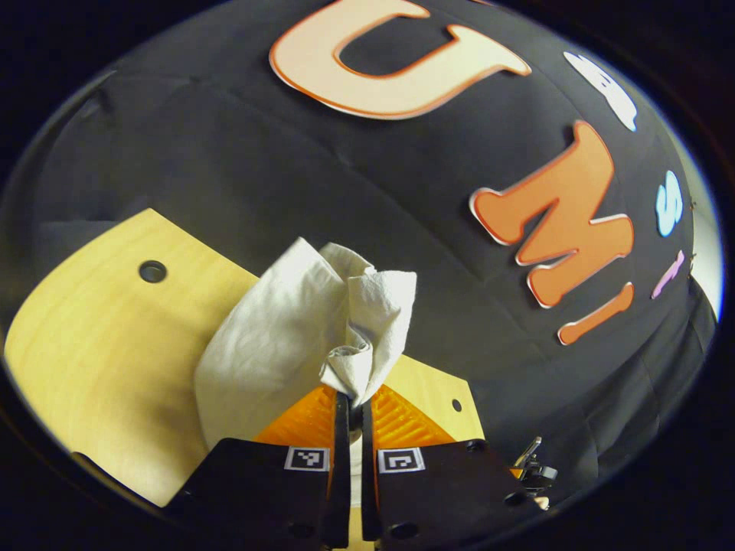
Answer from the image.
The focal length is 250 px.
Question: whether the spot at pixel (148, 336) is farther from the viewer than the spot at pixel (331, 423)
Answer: yep

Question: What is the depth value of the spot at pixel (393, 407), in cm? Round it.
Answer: 10

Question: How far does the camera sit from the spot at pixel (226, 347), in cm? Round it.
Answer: 17

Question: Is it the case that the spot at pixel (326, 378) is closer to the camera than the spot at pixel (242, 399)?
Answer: yep

